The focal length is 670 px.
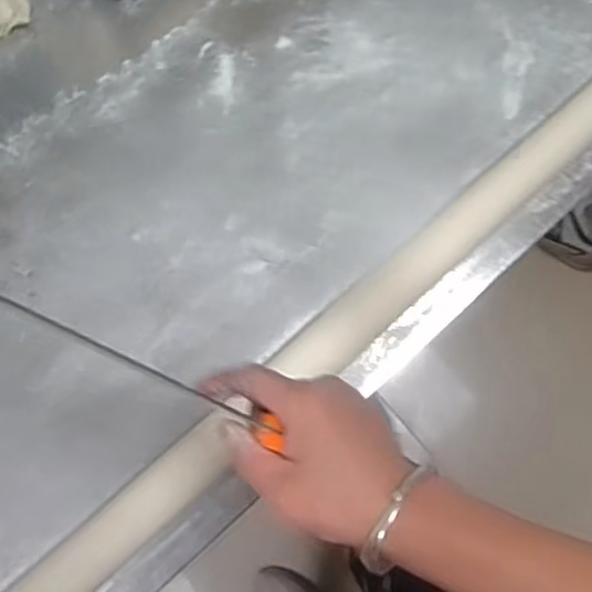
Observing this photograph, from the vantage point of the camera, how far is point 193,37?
683 millimetres

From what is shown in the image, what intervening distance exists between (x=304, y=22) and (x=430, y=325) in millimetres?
341

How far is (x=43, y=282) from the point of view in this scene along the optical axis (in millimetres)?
644

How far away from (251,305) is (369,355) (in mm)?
117

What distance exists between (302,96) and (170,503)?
0.39 metres

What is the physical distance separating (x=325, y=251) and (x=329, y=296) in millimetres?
44

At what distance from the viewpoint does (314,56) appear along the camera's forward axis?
67.1 cm

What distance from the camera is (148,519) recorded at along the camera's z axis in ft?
1.91

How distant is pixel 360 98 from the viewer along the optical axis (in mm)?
662

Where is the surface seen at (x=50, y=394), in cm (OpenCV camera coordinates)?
(-21.4, 8.0, 61.9)

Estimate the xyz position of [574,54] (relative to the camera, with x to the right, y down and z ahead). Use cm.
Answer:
(29.6, -25.6, 66.6)

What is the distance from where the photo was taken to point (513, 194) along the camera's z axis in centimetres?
62.0

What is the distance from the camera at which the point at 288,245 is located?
0.64 metres

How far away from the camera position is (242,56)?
67.5cm

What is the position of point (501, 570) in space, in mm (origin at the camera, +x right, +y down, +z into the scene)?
(103, 133, 359)

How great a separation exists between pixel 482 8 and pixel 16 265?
1.777ft

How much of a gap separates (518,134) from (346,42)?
0.663 feet

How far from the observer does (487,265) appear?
25.02 inches
